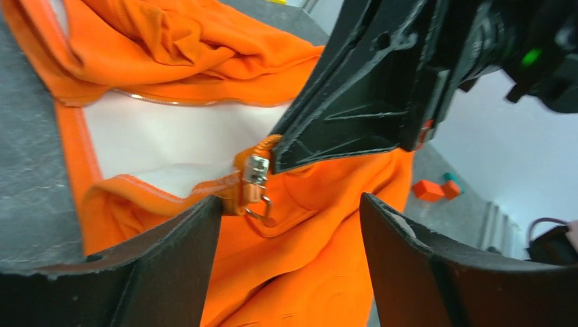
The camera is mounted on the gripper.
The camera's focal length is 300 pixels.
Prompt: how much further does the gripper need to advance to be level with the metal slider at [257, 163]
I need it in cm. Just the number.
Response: 0.7

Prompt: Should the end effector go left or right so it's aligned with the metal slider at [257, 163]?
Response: left

